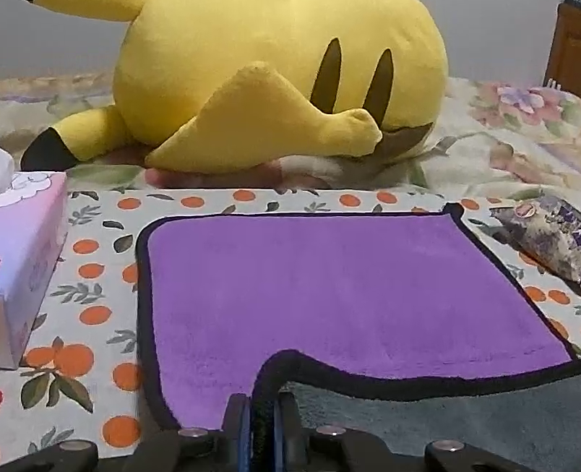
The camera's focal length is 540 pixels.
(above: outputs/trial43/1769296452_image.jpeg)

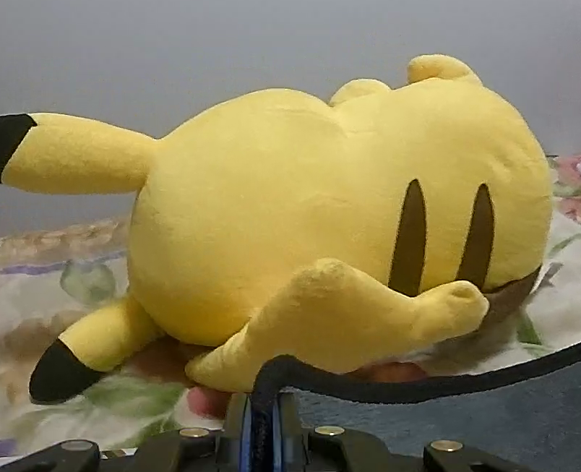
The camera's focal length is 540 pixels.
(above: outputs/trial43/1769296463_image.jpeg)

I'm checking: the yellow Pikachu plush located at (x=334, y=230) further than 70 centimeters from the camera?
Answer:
no
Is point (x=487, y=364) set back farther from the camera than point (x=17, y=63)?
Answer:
no
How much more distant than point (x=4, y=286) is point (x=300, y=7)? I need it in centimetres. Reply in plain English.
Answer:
Along the optical axis, point (x=300, y=7) is offset behind point (x=4, y=286) by 78.3 centimeters.
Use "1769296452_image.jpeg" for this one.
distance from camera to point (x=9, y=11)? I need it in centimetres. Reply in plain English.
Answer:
The camera depth at point (x=9, y=11) is 136.0 centimeters.
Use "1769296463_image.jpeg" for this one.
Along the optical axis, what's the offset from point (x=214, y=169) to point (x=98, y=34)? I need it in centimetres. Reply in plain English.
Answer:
From the camera, point (x=98, y=34) is more distant than point (x=214, y=169) by 90.4 centimeters.
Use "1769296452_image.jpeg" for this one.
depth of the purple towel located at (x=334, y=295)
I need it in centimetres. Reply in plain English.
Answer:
The purple towel located at (x=334, y=295) is at a depth of 37.9 centimeters.
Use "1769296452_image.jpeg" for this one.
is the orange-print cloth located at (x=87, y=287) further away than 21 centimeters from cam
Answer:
yes
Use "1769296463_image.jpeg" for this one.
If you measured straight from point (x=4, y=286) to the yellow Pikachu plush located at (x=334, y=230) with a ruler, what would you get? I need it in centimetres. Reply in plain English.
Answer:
The 3D distance between point (x=4, y=286) and the yellow Pikachu plush located at (x=334, y=230) comes to 44.0 centimeters.
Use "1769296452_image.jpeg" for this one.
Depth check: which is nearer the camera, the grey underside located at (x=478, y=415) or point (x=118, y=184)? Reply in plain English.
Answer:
Comparing how far the grey underside located at (x=478, y=415) and point (x=118, y=184) are from the camera, the nearer is the grey underside located at (x=478, y=415).
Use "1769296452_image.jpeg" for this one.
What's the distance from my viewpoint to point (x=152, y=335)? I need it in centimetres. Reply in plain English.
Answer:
The distance between the camera and point (x=152, y=335) comes out to 31.7 centimeters.
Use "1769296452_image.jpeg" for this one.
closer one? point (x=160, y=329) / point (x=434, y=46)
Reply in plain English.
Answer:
Of point (x=160, y=329) and point (x=434, y=46), the one in front from the camera's view is point (x=160, y=329).
